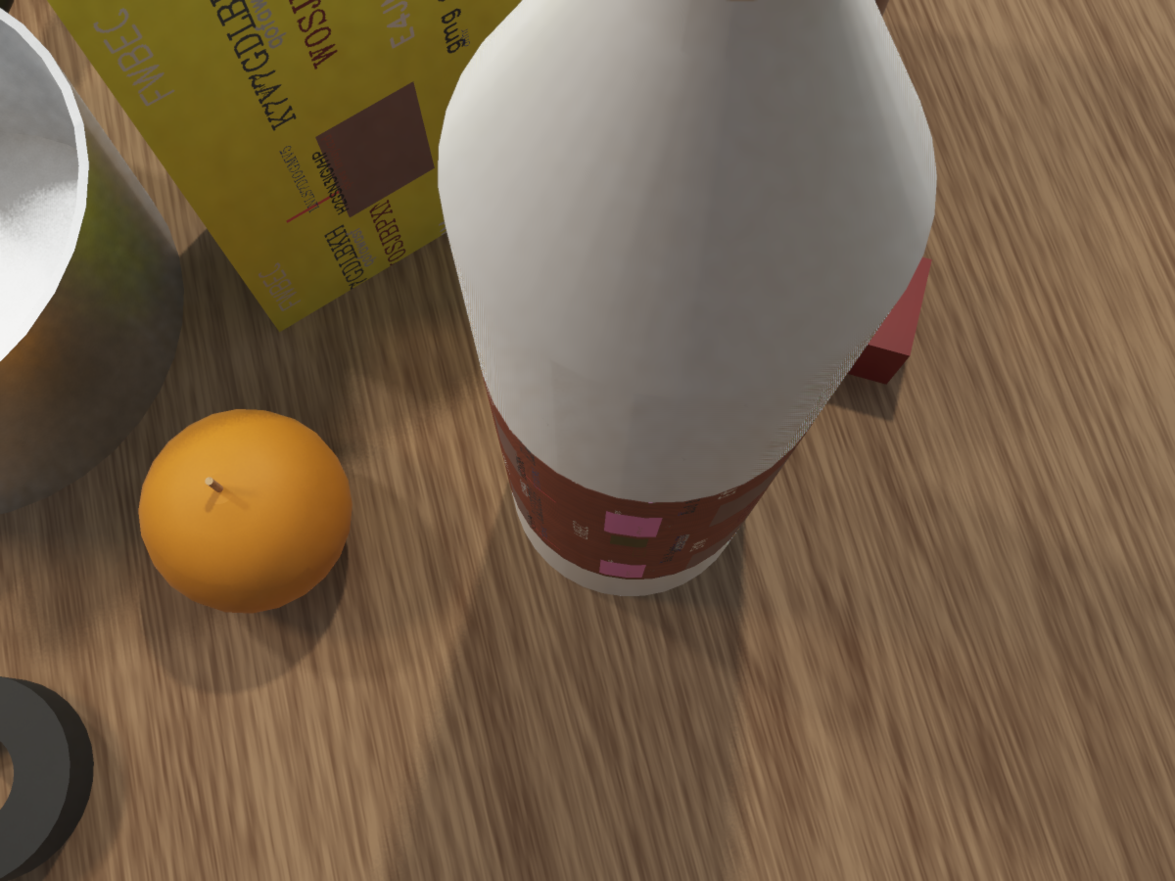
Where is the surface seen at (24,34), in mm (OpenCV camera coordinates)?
(-183, -132, 361)

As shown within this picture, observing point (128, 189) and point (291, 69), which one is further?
point (128, 189)

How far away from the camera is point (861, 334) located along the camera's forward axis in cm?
18.6

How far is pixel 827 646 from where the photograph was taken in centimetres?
40.3

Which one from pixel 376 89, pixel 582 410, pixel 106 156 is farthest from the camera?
pixel 106 156

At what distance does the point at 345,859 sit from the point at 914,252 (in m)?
0.296

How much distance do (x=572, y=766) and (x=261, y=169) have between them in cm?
22.5

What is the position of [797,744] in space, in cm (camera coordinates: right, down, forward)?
(7.4, 10.8, 39.3)

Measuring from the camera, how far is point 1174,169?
45.7cm

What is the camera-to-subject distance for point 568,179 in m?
0.162

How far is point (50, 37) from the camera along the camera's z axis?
470 millimetres

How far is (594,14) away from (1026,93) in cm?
37.9

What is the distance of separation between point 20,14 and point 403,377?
0.237m

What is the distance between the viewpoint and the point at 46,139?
453 millimetres

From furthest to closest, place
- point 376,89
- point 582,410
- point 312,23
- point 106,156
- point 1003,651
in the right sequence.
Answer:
point 1003,651, point 106,156, point 376,89, point 312,23, point 582,410

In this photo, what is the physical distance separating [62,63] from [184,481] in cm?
22.6

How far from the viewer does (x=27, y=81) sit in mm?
407

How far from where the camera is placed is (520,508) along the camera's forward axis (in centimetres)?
36.8

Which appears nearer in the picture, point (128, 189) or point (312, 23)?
point (312, 23)

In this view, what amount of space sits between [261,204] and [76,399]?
0.096 metres

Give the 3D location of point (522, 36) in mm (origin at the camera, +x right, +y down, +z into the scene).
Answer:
(-10, -61, 167)

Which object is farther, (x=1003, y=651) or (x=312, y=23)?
(x=1003, y=651)

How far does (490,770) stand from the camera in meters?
0.390
